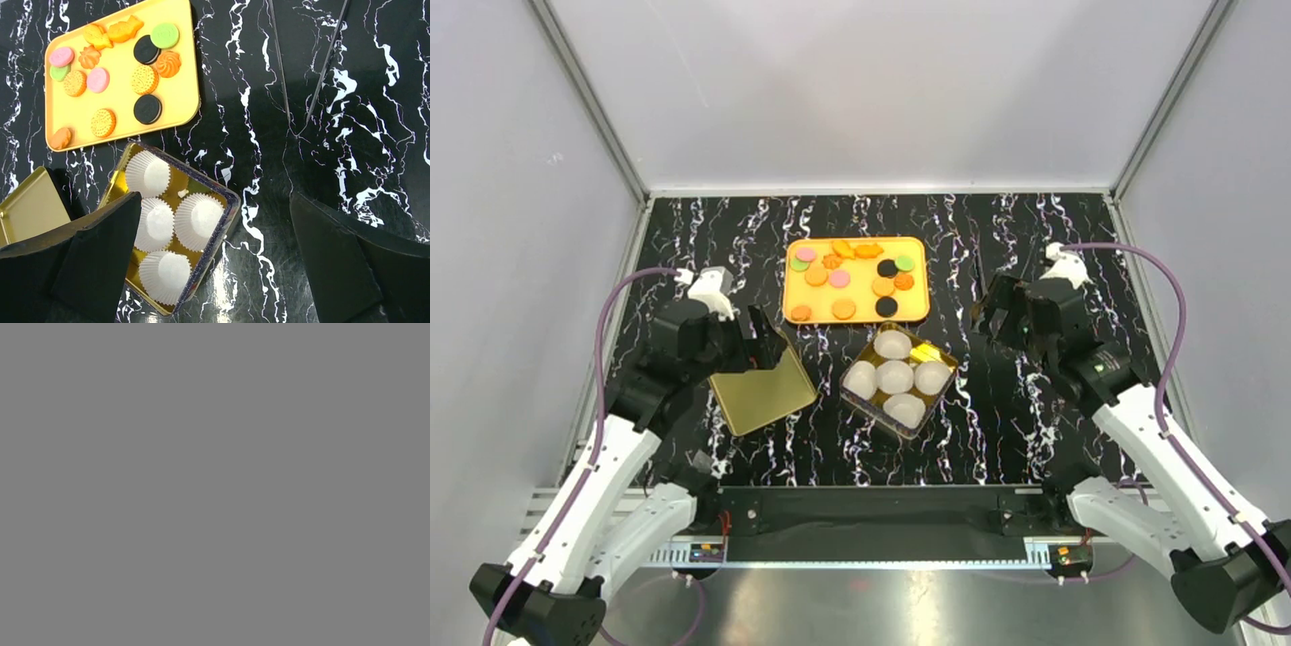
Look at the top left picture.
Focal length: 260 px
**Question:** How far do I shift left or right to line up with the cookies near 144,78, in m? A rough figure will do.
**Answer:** left 0.11

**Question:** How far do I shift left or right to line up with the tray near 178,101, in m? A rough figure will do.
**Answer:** left 0.06

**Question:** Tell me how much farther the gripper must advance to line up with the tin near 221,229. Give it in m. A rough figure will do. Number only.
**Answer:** 0.06

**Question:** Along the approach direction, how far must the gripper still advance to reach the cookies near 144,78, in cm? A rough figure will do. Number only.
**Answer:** 29

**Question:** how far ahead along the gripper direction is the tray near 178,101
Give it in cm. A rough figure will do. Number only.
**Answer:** 25

